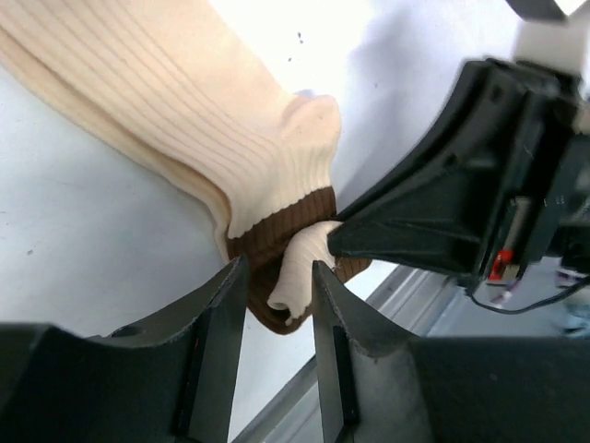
I need to know: is the spot at pixel 169,252 nearer the camera than the spot at pixel 359,106 is? Reply YES or NO.
YES
Can you tell how far the spot at pixel 466,119 is from the camera? Measure in centimetres. Digits only.
17.3
Distance between the spot at pixel 359,106 and the spot at pixel 348,235 please
Measure in centimetres. Digits only.
10.3
How much distance separates the camera from the spot at pixel 82,53? Measure in centimetres. Digits only.
12.6
Range to the spot at pixel 348,235? Measure in centimetres. Digits only.
19.6
